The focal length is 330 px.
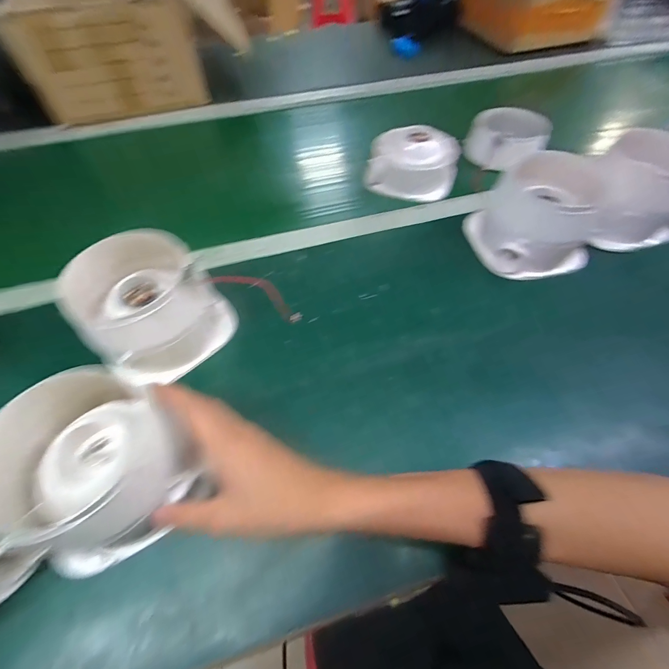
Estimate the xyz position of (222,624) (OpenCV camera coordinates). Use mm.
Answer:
(-85, 219, 248)

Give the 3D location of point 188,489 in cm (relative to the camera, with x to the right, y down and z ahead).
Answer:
(-11.7, 12.4, 26.3)

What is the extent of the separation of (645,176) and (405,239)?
0.930ft

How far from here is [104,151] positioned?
616 mm

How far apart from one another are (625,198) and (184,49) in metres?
0.770

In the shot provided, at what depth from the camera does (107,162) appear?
624 mm

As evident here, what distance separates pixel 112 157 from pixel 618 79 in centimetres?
182.9

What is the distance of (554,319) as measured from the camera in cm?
40.6

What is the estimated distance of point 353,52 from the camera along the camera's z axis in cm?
102.1

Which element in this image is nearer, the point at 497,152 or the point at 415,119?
the point at 497,152

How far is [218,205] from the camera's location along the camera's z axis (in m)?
0.766

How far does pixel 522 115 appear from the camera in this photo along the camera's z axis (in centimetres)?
55.8

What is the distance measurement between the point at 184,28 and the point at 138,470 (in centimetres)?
74.4

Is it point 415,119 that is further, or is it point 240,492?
point 415,119

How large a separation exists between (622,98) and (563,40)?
88.8 cm

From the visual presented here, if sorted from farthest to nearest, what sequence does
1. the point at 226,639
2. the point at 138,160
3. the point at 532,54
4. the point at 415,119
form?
the point at 415,119, the point at 532,54, the point at 138,160, the point at 226,639

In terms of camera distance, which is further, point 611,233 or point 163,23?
point 163,23

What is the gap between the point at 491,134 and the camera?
0.553m

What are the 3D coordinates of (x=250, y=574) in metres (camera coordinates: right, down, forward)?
(-0.067, 0.191, 0.261)

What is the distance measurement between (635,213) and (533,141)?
20.4 cm

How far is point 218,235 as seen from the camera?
78.5cm

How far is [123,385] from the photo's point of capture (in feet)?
0.861

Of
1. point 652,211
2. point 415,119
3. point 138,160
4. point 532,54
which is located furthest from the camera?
point 415,119
